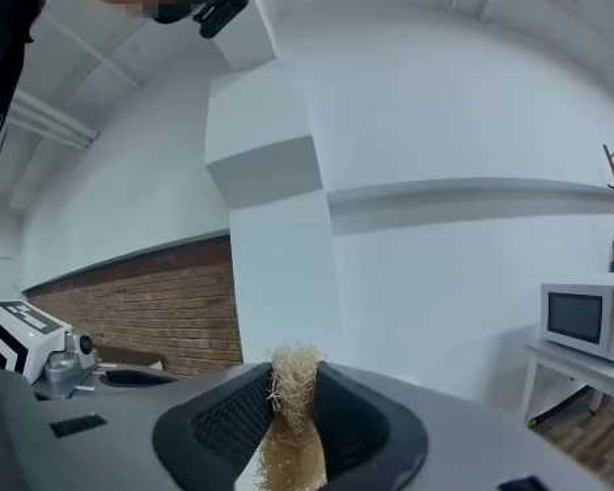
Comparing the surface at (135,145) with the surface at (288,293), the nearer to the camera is the surface at (288,293).
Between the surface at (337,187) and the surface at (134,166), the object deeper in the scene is the surface at (134,166).
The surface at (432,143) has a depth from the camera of 0.703 metres.
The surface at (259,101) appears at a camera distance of 0.657 metres.
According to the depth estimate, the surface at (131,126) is 1.075 metres from the camera.
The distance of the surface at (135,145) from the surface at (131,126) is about 0.279 metres.
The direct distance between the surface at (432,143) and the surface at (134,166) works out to 1.663 metres.
